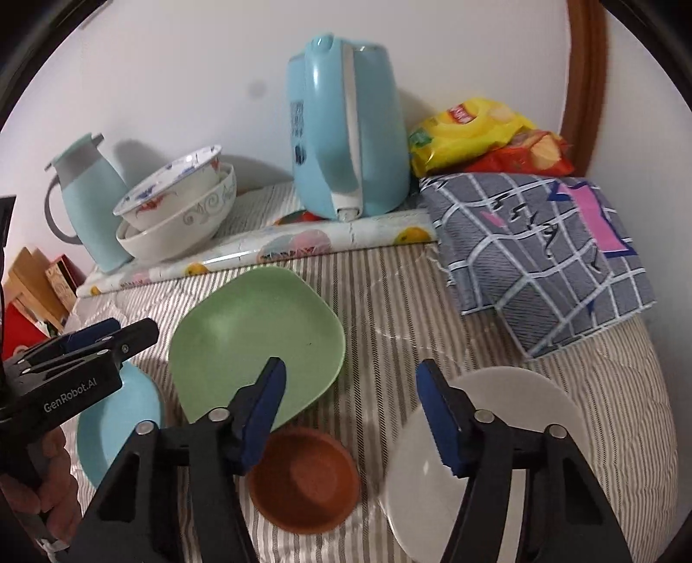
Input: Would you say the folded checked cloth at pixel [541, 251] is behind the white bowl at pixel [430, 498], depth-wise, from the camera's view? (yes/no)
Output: yes
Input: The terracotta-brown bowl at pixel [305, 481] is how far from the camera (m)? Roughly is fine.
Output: 0.14 m
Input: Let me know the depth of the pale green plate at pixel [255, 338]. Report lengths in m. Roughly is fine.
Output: 0.23 m
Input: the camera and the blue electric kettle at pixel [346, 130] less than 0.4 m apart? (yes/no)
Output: yes
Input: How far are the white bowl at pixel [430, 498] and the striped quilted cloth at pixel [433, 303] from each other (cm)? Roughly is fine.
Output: 16 cm
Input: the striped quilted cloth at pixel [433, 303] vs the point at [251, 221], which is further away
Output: the point at [251, 221]
